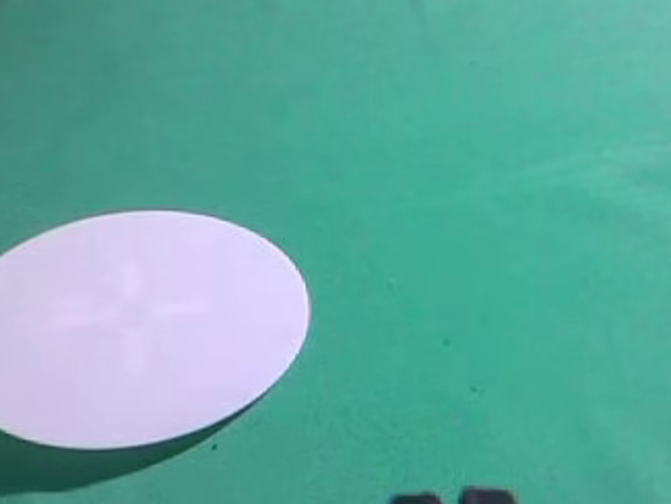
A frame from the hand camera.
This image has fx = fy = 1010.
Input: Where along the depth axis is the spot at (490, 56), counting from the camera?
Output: 18.9 inches
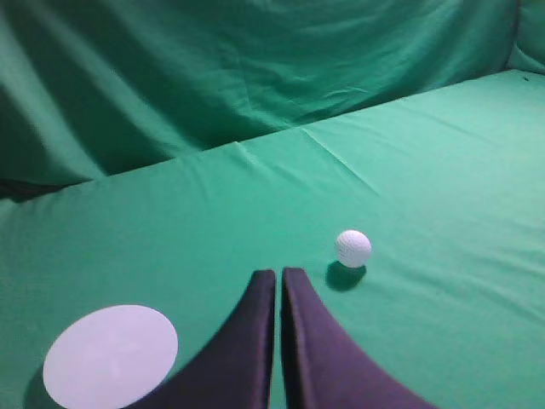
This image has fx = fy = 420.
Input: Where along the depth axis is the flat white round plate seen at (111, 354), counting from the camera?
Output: 15.4 inches
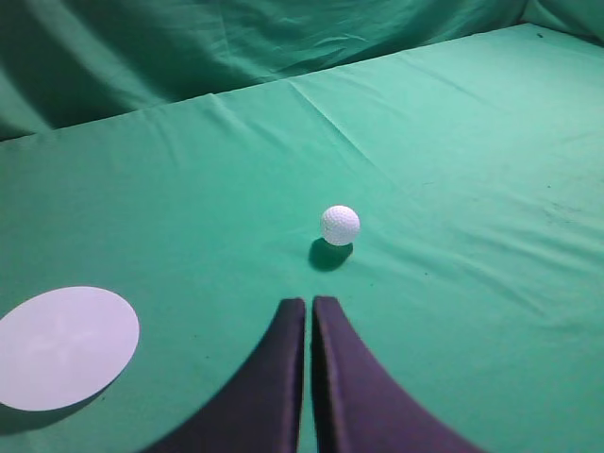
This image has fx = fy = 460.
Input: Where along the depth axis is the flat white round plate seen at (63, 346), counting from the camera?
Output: 14.9 inches
